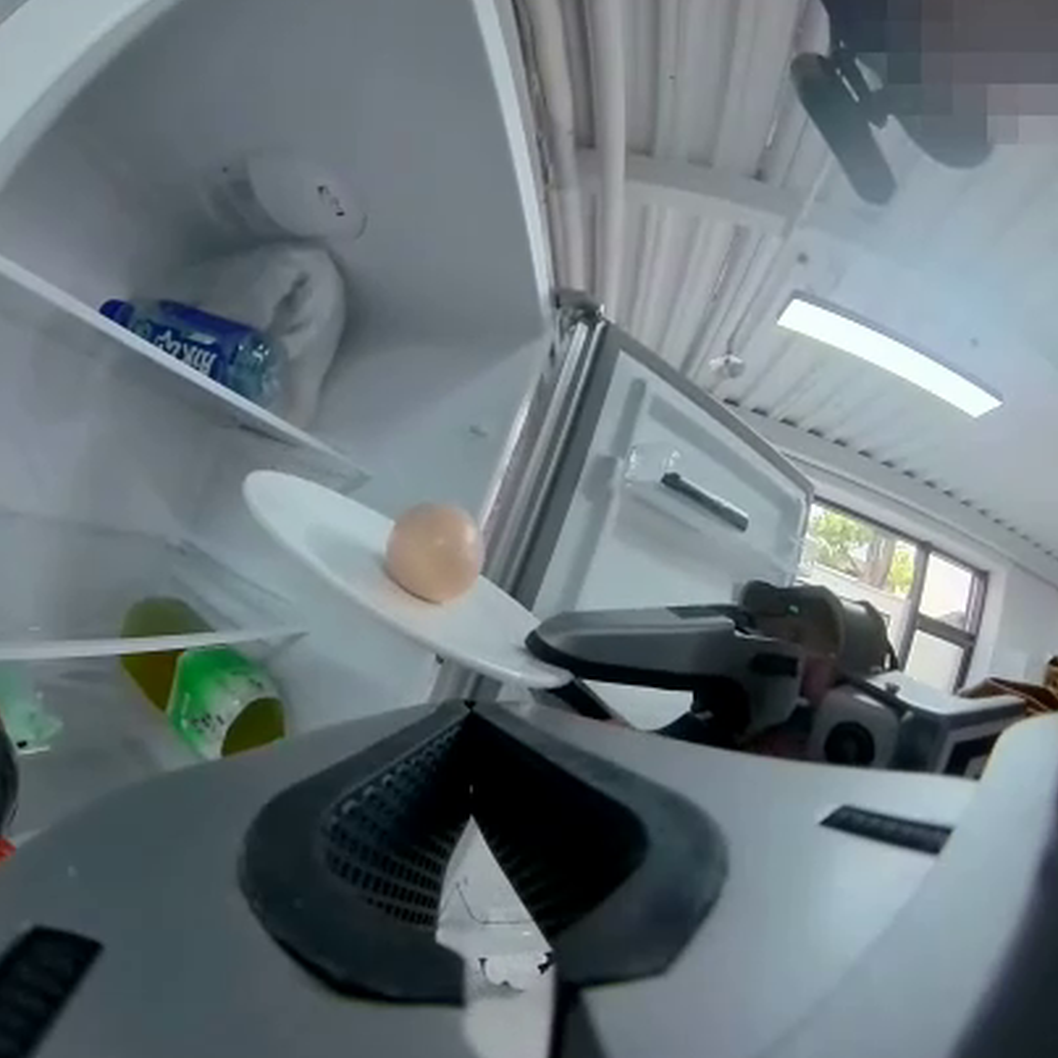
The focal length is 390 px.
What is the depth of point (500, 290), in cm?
37.6
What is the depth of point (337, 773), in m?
0.068
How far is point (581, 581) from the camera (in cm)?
39.5
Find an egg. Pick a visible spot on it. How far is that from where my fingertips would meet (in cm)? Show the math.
Where the fingertips would meet: at (499, 691), depth ≈ 11.0 cm
Egg: at (434, 552), depth ≈ 15.3 cm
Ahead = object depth - fingertip depth = 15.3 - 11.0 = 4.3 cm
Right of the fingertips ≈ -2.3 cm
Down from the fingertips ≈ -3.6 cm
Total distance = √(ahead² + right² + down²) = √(4.3² + (-2.3)² + (-3.6)²) = 6.1 cm
